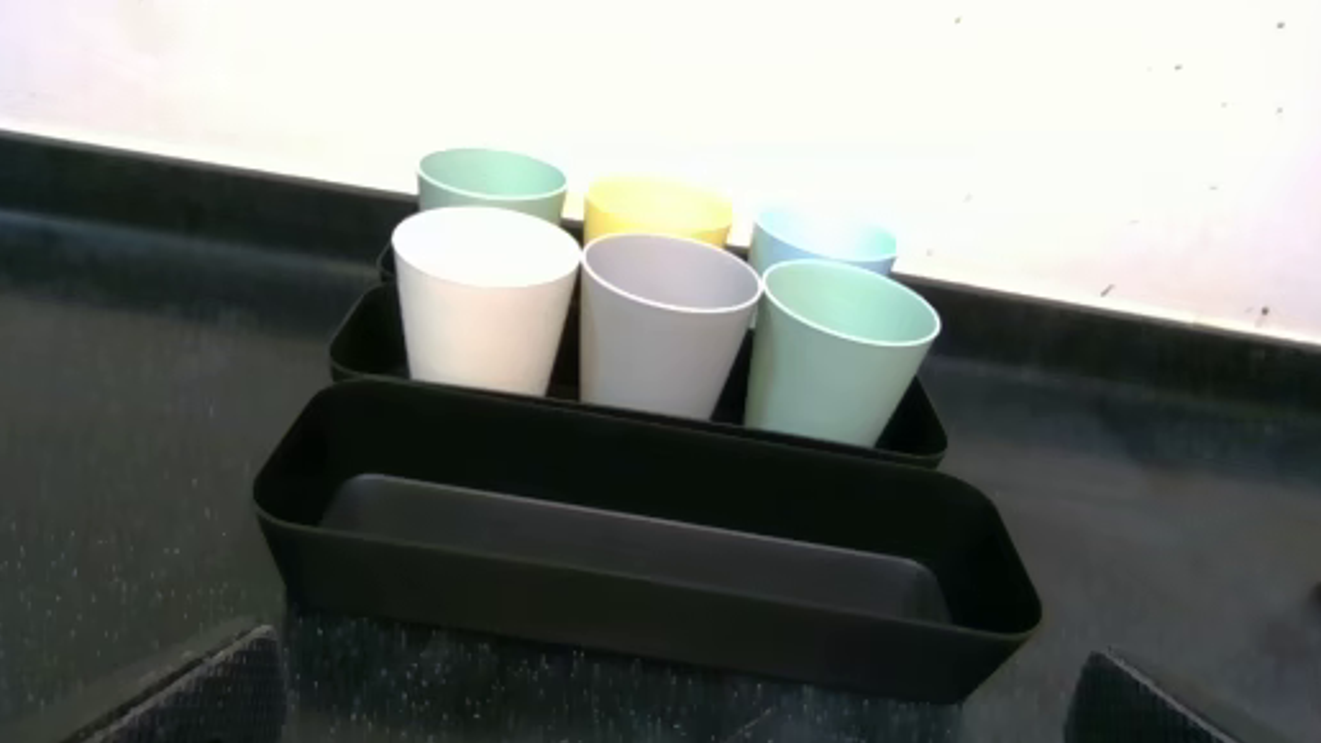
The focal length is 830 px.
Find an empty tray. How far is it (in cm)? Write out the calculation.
Location: (628, 611)
Edge pixels: (258, 480), (1035, 595)
Size in the image = √((1035 - 258)² + (595 - 480)²) = 785 px
Physical size ≈ 26.6 cm
Distance = focal length × physical size / size in the image = 830 × 26.6 / 785 = 28.1 cm
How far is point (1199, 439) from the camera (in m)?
0.491
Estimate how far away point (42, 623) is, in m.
0.261
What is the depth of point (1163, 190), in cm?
46.4
